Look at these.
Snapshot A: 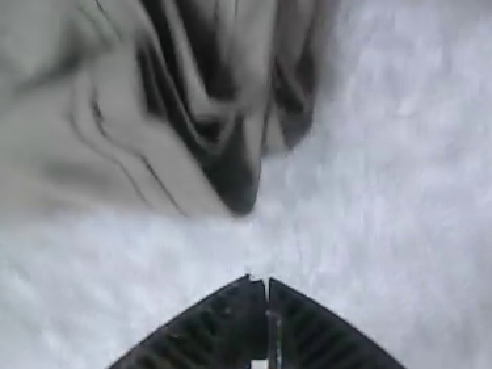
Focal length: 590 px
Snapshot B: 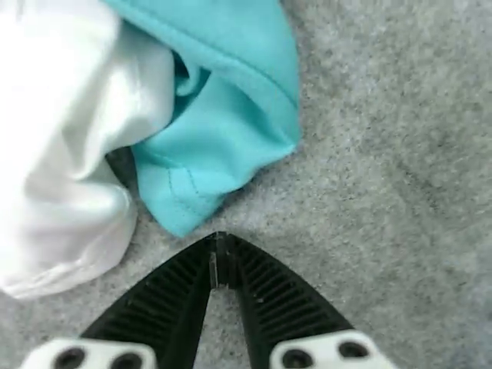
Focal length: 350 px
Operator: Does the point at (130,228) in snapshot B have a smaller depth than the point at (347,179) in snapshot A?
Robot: Yes.
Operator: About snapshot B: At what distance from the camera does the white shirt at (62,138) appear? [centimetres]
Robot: About 8.0 centimeters.
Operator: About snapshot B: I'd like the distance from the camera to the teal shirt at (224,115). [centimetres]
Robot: About 9.1 centimeters.
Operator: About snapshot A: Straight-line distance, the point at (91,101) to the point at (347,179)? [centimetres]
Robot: About 8.2 centimeters.
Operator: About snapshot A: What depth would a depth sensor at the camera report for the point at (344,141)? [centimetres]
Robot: About 18.8 centimeters.
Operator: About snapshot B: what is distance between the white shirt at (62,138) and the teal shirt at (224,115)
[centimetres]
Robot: About 3.8 centimeters.
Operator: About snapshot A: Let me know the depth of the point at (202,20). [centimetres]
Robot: About 16.1 centimeters.
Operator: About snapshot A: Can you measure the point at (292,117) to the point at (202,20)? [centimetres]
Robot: About 3.8 centimeters.
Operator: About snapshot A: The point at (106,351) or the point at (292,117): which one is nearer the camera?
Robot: The point at (292,117).
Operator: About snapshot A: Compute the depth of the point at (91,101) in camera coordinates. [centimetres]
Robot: About 17.4 centimeters.
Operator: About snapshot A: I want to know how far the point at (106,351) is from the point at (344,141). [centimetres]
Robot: About 14.0 centimeters.
